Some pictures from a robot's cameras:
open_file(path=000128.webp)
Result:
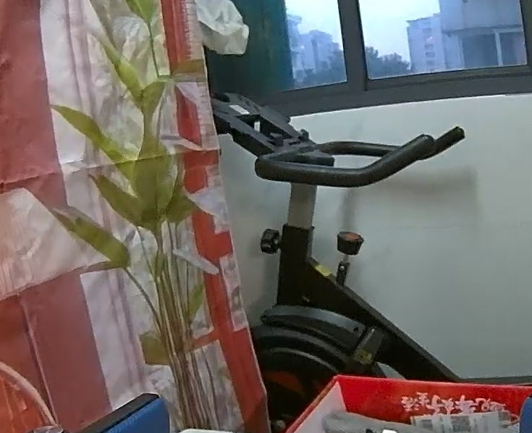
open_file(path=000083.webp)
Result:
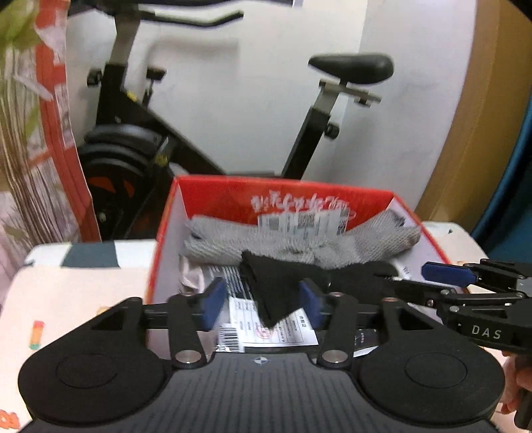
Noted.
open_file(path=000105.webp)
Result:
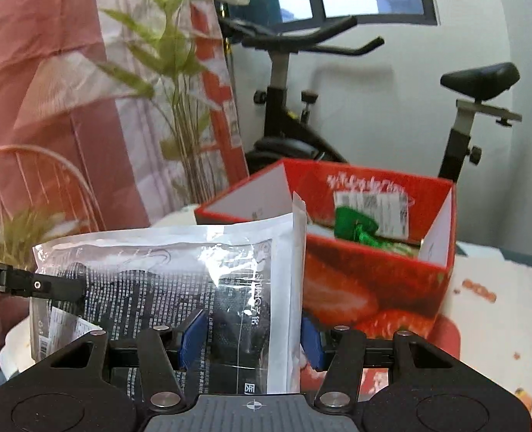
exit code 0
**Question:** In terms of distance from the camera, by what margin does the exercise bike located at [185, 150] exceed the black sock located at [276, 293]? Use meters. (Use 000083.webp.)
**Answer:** Around 0.46 metres deeper.

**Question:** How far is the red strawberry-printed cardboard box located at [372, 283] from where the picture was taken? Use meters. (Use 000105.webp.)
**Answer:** Around 0.25 metres.

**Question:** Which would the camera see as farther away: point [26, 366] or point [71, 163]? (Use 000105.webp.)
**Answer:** Point [71, 163] is further away.

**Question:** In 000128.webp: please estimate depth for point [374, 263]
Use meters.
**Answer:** Looks like 1.37 metres.

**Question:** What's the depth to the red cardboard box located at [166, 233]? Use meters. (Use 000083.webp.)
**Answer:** 0.21 metres.

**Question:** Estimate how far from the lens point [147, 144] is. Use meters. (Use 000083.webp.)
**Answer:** I'd say 0.60 metres.

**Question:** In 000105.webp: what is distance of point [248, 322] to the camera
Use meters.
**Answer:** Somewhere near 0.15 metres.

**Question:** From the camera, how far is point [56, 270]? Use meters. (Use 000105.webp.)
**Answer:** About 0.21 metres from the camera.

